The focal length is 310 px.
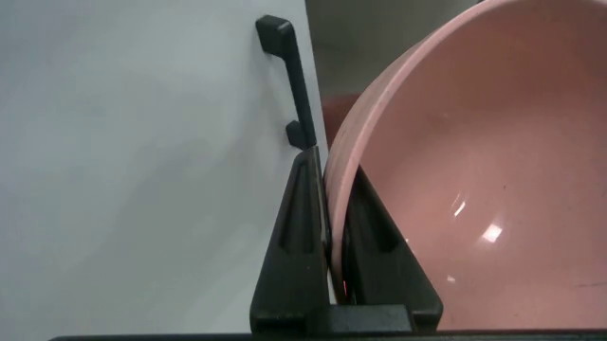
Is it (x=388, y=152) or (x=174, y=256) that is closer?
(x=388, y=152)

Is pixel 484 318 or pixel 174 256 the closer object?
pixel 484 318

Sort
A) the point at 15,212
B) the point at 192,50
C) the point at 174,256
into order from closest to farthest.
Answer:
the point at 15,212, the point at 192,50, the point at 174,256

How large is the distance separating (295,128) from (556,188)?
0.178 meters

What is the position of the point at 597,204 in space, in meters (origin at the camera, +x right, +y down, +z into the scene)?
(0.146, 0.014, 0.149)

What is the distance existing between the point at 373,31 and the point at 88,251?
62.3 cm

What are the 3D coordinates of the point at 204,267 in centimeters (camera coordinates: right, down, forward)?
(-8.4, 8.0, 26.7)

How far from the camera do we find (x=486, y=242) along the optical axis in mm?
169

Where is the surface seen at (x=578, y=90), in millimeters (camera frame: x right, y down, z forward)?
(125, -39, 137)

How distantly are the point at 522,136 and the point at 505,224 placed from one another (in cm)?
4.8

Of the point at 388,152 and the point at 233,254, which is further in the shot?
the point at 233,254

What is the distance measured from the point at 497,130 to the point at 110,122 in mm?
201

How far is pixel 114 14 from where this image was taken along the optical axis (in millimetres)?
142

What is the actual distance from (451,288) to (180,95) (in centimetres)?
18.7

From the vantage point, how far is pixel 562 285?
153 millimetres

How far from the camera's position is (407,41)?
1.935 feet

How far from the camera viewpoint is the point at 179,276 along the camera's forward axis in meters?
0.248

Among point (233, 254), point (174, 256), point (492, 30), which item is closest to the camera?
point (492, 30)

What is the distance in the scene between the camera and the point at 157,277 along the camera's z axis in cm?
23.1

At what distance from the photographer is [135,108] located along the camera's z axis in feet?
0.547

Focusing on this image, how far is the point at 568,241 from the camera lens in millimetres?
156

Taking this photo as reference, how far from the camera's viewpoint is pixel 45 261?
165mm

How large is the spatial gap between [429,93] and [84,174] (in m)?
0.177
